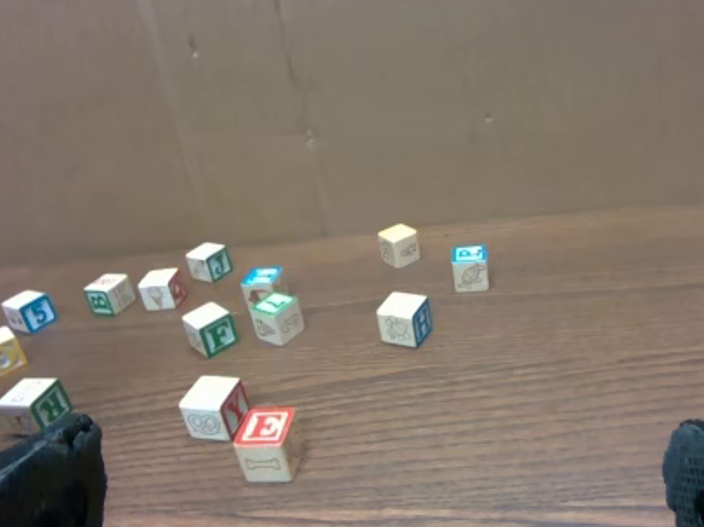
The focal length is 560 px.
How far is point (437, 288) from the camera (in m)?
0.509
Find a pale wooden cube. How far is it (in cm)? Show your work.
Location: (215, 401)
Edge pixels: (214, 377), (214, 439)
Apparent size = 439 - 377 = 62 px
Actual size: about 4.0 cm
Distance from the camera = focal length * actual size / apparent size = 560 * 4.0 / 62 = 36.1 cm
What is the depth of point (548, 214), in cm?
61.1
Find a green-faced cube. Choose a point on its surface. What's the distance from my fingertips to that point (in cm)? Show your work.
Where the fingertips would meet: pixel (396, 447), depth: about 9.5 cm
Green-faced cube: pixel (207, 321), depth: about 45.6 cm
Ahead = object depth - fingertip depth = 45.6 - 9.5 = 36.1 cm
Right of the fingertips: about -15.4 cm
Down from the fingertips: about 3.1 cm
Distance = sqrt(ahead^2 + right^2 + down^2) = sqrt(36.1^2 + (-15.4)^2 + 3.1^2) = 39.4 cm
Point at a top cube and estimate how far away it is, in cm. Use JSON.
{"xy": [399, 252], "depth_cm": 54.7}
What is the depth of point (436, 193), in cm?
61.5
